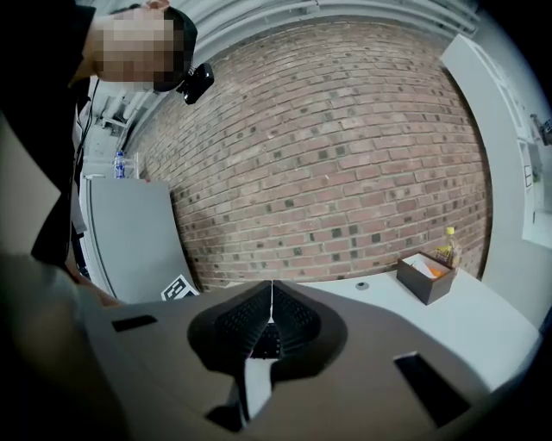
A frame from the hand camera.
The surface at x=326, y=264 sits 583 mm from the camera.
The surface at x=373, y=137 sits 444 mm from the camera.
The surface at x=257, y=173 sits 618 mm from the camera.
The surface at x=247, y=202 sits 656 mm from the camera.
